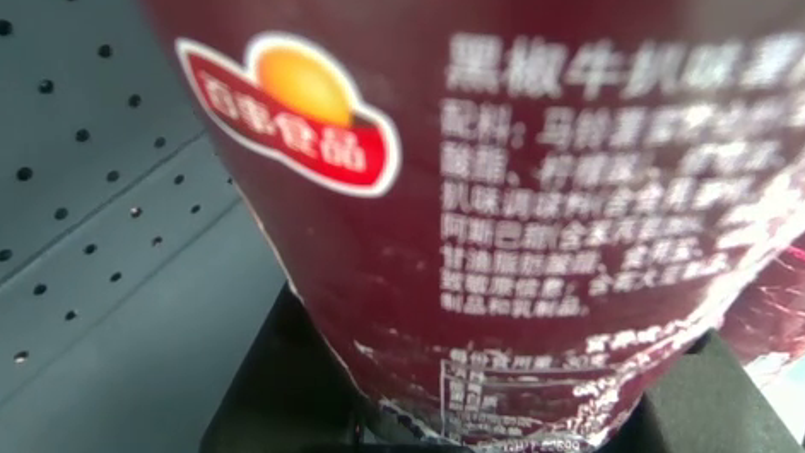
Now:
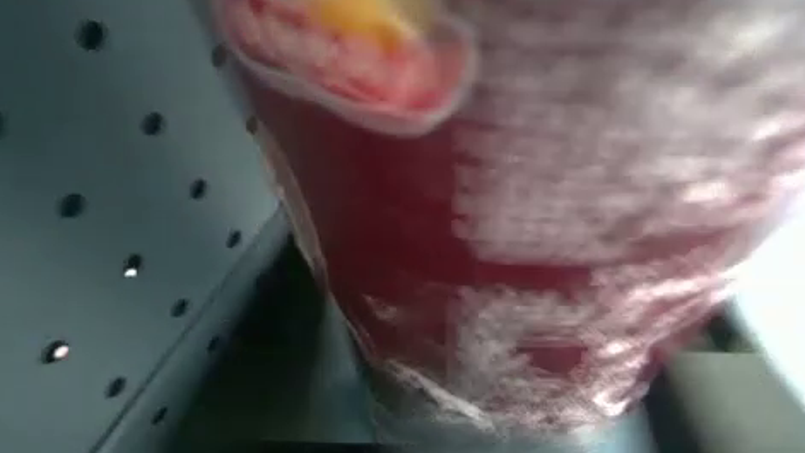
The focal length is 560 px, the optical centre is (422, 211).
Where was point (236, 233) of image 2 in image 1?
hidden
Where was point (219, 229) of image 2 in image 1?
hidden
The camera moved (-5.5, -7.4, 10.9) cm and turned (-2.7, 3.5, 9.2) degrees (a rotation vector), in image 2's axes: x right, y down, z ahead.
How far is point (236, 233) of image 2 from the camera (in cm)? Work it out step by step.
Same point in image 1: hidden, so can't triangulate
Depth by eye ≈ 16.0 cm
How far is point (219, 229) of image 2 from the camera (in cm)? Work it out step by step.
Same point in image 1: hidden, so can't triangulate
Depth by eye ≈ 15.2 cm
